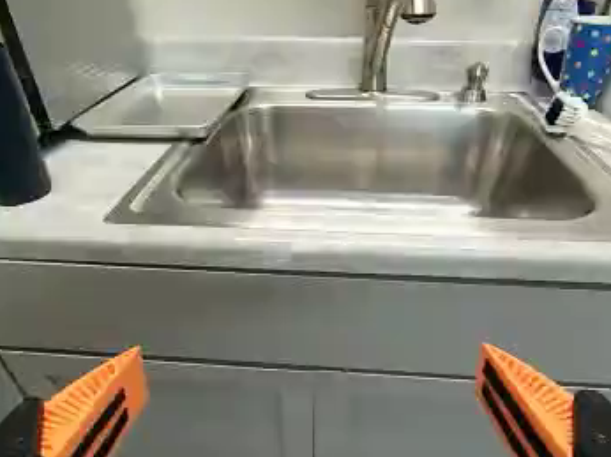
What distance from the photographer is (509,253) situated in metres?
0.401

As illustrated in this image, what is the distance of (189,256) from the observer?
43.2 centimetres

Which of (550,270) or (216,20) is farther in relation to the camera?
(216,20)

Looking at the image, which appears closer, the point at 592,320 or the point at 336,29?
the point at 592,320

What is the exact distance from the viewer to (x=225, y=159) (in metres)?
0.687

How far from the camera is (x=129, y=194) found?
19.56 inches

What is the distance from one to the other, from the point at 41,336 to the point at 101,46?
482mm

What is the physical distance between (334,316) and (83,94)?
52.5cm

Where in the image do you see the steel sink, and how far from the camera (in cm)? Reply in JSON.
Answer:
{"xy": [380, 173], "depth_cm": 79.9}

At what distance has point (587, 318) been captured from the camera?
1.380ft

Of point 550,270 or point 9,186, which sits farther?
point 9,186

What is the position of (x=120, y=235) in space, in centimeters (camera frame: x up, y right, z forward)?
(-0.9, -19.1, 43.4)

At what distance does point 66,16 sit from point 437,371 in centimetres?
68.5

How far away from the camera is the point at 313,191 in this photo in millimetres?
824

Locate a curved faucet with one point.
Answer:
(391, 25)

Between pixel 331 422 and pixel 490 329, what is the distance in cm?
24.0

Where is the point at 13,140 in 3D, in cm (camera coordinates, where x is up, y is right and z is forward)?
(9.1, -30.7, 44.8)

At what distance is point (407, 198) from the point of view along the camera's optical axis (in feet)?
2.639

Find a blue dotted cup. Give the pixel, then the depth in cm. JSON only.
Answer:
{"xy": [592, 57], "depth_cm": 66.2}

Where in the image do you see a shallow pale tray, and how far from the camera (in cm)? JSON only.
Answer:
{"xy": [159, 103], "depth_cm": 79.5}

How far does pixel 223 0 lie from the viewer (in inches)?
32.95
